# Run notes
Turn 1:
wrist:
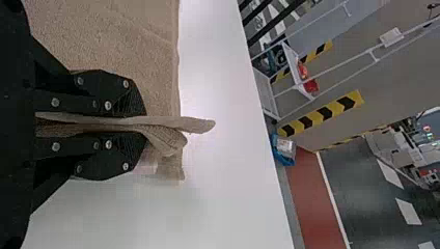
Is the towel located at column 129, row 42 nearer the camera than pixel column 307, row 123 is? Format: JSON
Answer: {"estimate": true}
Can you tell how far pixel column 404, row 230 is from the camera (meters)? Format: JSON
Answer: {"estimate_m": 4.46}
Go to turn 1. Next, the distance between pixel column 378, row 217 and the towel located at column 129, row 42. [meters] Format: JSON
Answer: {"estimate_m": 4.50}
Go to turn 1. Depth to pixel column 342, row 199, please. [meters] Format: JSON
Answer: {"estimate_m": 2.79}
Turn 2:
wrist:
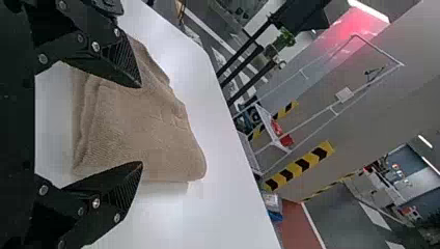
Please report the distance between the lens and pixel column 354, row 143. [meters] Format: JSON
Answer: {"estimate_m": 2.03}
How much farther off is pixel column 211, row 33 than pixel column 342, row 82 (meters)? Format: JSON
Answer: {"estimate_m": 3.37}
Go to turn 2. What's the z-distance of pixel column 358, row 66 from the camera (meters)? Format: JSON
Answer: {"estimate_m": 2.09}
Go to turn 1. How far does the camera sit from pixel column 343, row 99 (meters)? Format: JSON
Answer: {"estimate_m": 1.88}
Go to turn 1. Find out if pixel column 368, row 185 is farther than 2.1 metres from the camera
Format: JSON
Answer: {"estimate": true}
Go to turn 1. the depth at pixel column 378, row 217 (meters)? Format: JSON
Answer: {"estimate_m": 3.58}
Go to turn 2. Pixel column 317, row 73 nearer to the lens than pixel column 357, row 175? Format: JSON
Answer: {"estimate": true}
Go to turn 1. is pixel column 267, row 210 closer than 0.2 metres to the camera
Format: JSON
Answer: {"estimate": false}
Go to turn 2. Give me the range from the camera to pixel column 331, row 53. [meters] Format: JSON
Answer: {"estimate_m": 2.37}
